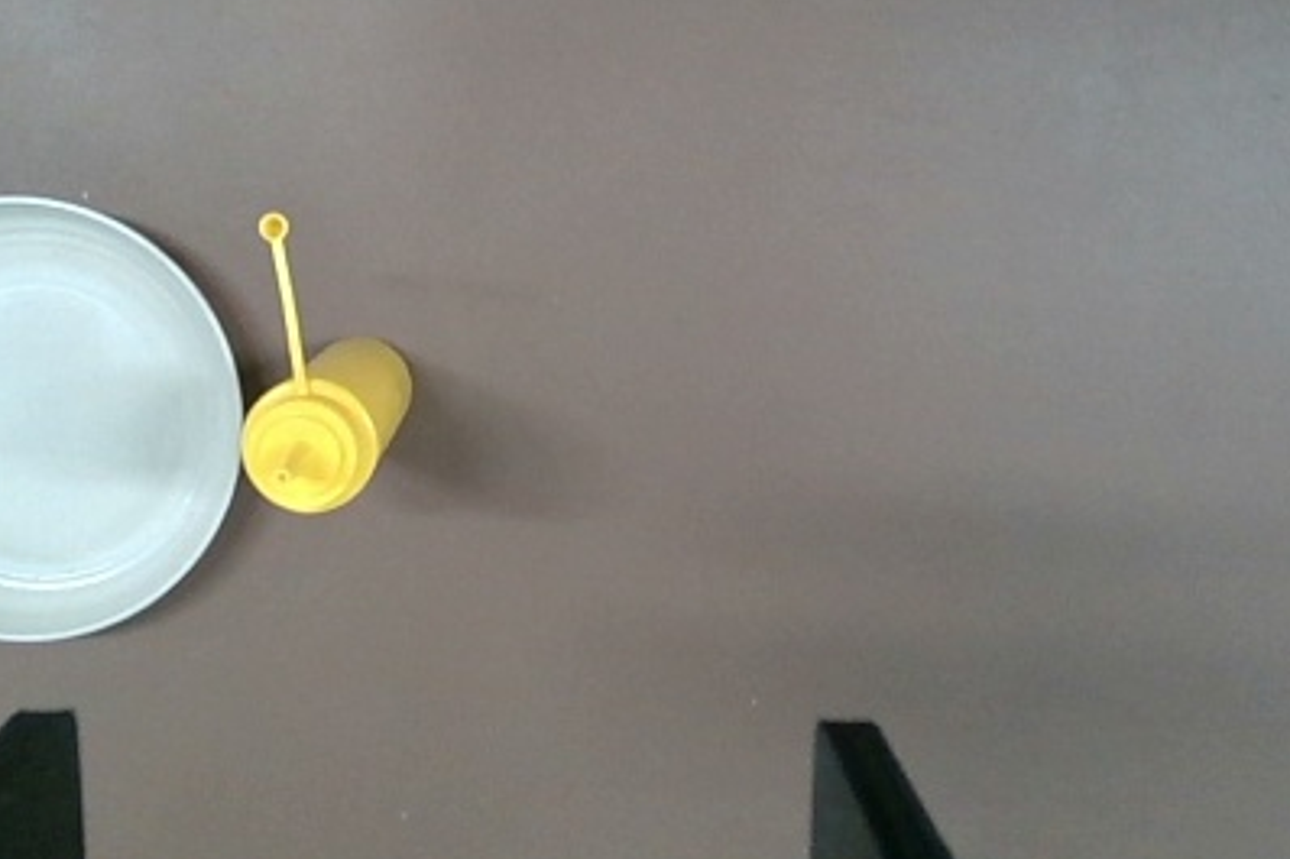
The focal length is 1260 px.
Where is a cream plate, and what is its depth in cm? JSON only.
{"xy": [17, 380], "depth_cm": 56.8}
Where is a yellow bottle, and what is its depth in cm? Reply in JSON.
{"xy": [319, 432], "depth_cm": 42.9}
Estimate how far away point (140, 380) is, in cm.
56.9
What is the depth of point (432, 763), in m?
0.59
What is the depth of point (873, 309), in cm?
57.9
